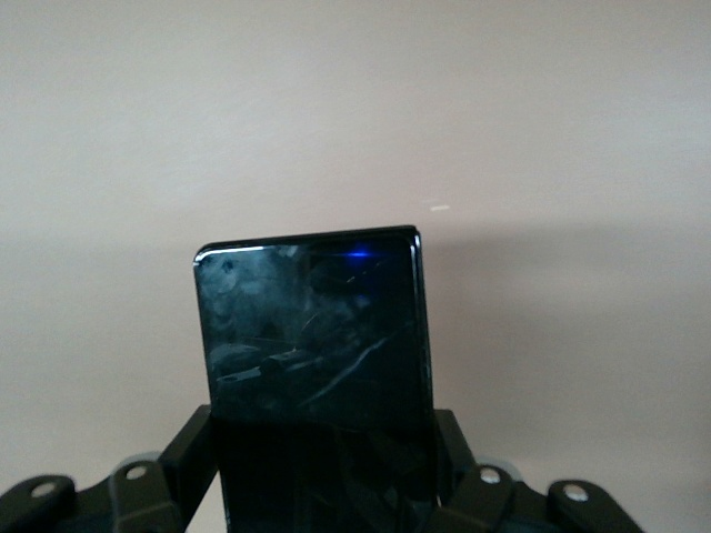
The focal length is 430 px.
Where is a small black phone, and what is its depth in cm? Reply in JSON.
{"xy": [314, 319], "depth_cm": 13.8}
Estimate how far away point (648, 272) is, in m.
0.298
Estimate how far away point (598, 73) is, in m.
0.275
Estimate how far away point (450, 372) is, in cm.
31.9
